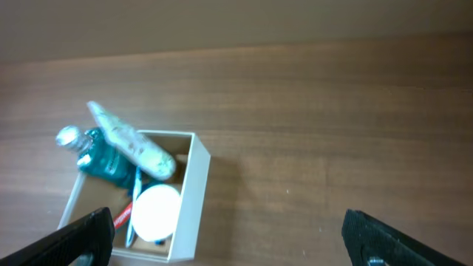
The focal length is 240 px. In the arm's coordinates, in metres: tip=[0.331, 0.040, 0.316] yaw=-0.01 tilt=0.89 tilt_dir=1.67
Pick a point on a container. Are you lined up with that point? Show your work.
Container: at (96, 194)
Where the gripper would land if lowered straight down: (263, 243)
Error right in the image ≈ -0.286 m
Error up in the image ≈ 0.075 m
Image right, in the arm's axes = (cos(yaw), sin(yaw)) = (cos(-0.01), sin(-0.01)) = (1.000, -0.010)
Image up, in the arm's axes = (-sin(yaw), cos(yaw)) = (0.010, 1.000)
Move = error right × image right + error up × image up = -0.286 × (1.000, -0.010) + 0.075 × (0.010, 1.000) = (-0.285, 0.078) m
Target = tip + move = (0.331, 0.040) + (-0.285, 0.078) = (0.046, 0.118) m
Distance to move = √((-0.285)² + 0.078²) = 0.295 m
Lined up (within 0.02 m)? 0.295 ≥ 0.02, so no
